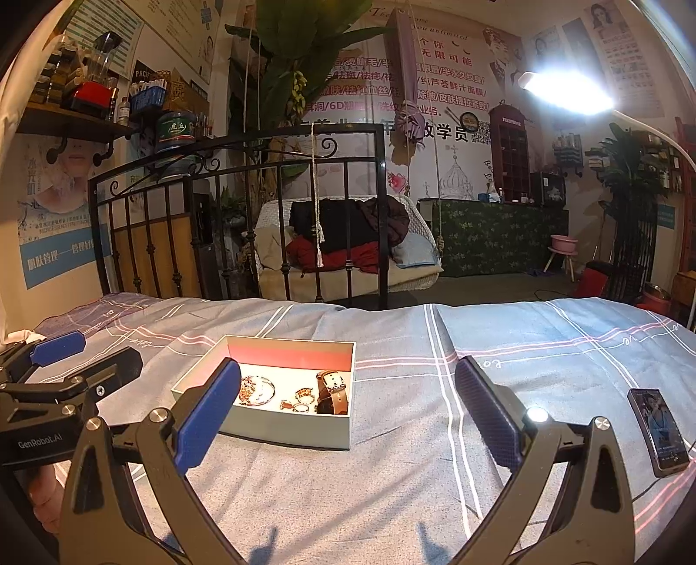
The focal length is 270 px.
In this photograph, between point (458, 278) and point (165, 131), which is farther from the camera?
point (458, 278)

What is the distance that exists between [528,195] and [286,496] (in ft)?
11.22

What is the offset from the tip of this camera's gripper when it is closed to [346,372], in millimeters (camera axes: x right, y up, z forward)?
(-2, -95, 240)

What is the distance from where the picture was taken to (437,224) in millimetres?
2271

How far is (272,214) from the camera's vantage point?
70.63 inches

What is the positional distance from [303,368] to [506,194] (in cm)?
303.2

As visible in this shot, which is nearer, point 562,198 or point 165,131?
point 165,131

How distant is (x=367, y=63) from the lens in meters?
2.14

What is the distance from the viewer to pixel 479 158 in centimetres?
250.7

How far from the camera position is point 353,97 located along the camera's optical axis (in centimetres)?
226.3

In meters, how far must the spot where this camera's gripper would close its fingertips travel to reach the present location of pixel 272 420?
0.15

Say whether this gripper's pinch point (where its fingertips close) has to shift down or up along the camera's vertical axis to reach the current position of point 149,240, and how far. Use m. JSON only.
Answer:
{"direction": "up", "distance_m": 0.198}

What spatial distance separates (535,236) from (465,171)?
1049 millimetres

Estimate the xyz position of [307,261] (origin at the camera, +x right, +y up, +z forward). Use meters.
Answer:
(-0.216, 0.108, 1.470)

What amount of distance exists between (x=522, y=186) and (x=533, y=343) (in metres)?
2.98

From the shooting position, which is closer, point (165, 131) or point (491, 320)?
point (491, 320)

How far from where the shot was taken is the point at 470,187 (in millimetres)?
2588

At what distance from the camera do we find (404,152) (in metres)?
2.47

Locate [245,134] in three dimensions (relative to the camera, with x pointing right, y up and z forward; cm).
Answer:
(-33.5, 48.5, 74.4)

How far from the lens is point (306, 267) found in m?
1.44

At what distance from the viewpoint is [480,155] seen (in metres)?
2.50

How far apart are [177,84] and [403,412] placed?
1.94 metres

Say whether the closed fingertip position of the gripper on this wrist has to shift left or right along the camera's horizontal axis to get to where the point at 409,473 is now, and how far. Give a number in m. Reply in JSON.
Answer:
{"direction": "right", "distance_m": 0.054}

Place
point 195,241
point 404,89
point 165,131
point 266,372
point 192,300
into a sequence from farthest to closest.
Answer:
point 404,89 > point 165,131 > point 195,241 > point 192,300 > point 266,372

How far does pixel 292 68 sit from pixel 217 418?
226.5 centimetres

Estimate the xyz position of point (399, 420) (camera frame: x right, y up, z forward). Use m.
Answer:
(0.057, -0.152, 0.260)

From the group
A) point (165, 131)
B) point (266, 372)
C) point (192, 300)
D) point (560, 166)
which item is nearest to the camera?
point (266, 372)
